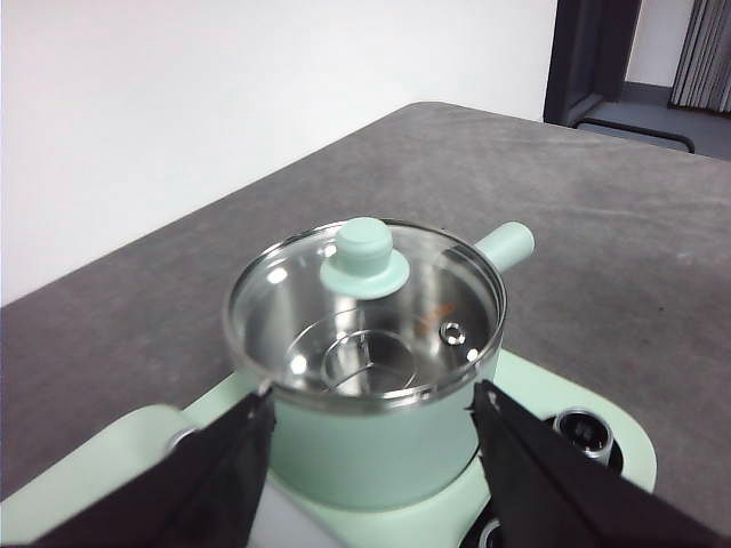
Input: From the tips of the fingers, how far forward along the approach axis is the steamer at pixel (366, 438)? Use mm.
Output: Ignoring sideways offset, the steamer at pixel (366, 438) is ahead of the fingertips along the tool axis by 99 mm.
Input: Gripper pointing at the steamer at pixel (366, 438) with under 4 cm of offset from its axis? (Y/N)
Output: N
